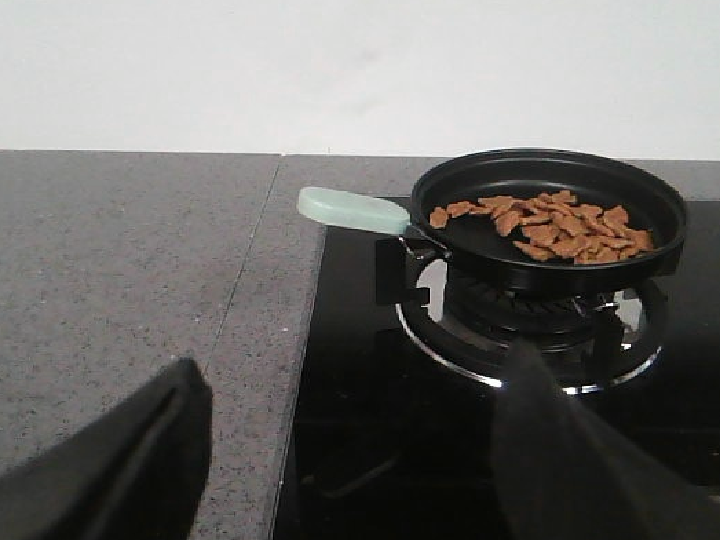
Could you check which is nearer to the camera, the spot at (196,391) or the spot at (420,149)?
spot at (196,391)

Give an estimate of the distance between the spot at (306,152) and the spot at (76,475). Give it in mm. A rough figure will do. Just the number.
639

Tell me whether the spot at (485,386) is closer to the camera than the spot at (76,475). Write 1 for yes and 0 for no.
0

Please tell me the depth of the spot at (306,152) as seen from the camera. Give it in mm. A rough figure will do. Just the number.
701

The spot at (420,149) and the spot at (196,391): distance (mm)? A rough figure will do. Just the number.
612

